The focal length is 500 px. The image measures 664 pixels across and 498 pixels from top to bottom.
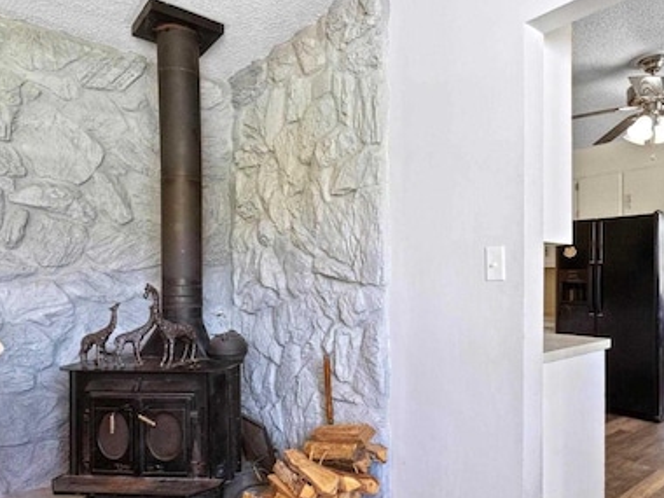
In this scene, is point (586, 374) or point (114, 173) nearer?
point (586, 374)

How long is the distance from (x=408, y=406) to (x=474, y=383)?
39 centimetres

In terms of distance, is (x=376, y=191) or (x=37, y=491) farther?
(x=37, y=491)

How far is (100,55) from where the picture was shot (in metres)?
3.04

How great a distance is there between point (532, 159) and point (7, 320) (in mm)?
2647

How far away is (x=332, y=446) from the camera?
6.69 feet

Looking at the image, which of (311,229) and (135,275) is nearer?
(311,229)

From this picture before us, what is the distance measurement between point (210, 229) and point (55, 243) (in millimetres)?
827

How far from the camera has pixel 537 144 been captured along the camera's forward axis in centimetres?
165

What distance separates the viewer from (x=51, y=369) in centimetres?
287

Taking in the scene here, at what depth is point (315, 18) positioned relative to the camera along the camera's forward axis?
2.62m

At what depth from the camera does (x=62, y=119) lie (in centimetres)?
296

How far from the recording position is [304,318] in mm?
2643

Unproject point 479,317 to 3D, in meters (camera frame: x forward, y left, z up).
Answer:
(1.76, -0.54, -0.25)

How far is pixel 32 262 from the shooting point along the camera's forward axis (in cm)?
285

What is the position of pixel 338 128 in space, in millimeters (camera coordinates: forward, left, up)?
(2404, -42, 560)

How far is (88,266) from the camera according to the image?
9.83ft

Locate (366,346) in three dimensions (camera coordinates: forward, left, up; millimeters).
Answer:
(2228, -162, -442)

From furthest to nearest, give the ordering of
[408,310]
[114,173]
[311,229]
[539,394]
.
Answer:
[114,173] → [311,229] → [408,310] → [539,394]

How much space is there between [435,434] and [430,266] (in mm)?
662

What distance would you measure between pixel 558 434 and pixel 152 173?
264 centimetres

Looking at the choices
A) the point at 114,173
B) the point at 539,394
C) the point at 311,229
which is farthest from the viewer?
the point at 114,173

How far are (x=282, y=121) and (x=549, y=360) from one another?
1905 mm
